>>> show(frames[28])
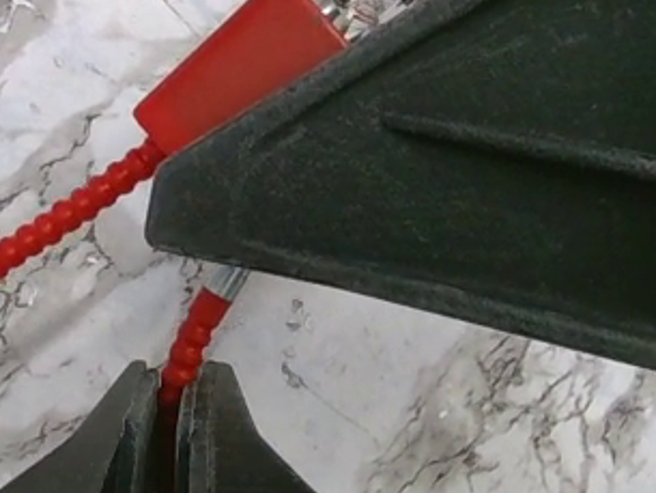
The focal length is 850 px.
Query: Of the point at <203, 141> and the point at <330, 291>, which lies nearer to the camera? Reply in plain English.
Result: In the comparison between the point at <203, 141> and the point at <330, 291>, the closer to the camera is the point at <203, 141>.
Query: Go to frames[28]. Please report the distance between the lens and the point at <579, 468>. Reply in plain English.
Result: Relative to the camera, the point at <579, 468> sits at a depth of 318 mm.
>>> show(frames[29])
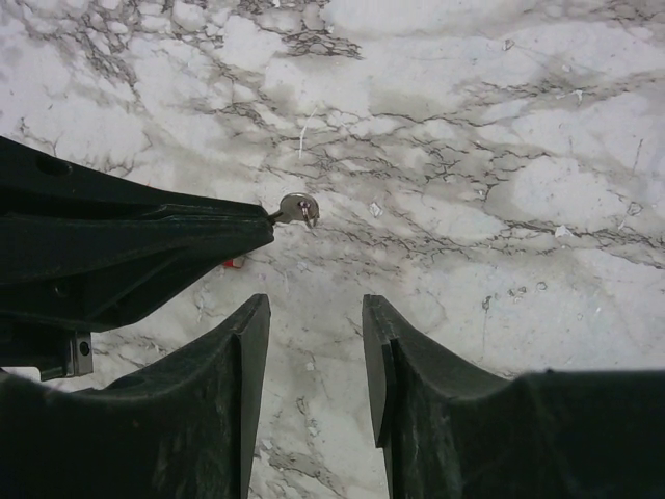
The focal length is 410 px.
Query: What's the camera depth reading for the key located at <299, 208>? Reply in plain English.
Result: Seen from the camera, the key located at <299, 208> lies at a depth of 169 mm.
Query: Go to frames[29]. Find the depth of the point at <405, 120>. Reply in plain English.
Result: The depth at the point at <405, 120> is 294 mm.
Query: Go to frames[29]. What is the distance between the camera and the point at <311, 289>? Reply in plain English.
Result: The distance from the camera to the point at <311, 289> is 303 mm.
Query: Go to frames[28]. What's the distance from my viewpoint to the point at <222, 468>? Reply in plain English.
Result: Along the camera's viewing axis, the point at <222, 468> is 92 mm out.
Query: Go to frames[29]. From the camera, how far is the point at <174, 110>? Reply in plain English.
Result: The distance from the camera to the point at <174, 110> comes out to 349 mm.
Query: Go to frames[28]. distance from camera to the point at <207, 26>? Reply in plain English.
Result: The z-distance from the camera to the point at <207, 26> is 296 mm.
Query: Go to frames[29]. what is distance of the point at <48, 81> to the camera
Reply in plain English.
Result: The point at <48, 81> lies at roughly 392 mm from the camera.
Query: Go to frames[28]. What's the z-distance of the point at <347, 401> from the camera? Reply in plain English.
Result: The distance from the camera to the point at <347, 401> is 280 mm.
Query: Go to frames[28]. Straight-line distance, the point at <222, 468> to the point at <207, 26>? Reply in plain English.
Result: The point at <222, 468> and the point at <207, 26> are 230 mm apart.
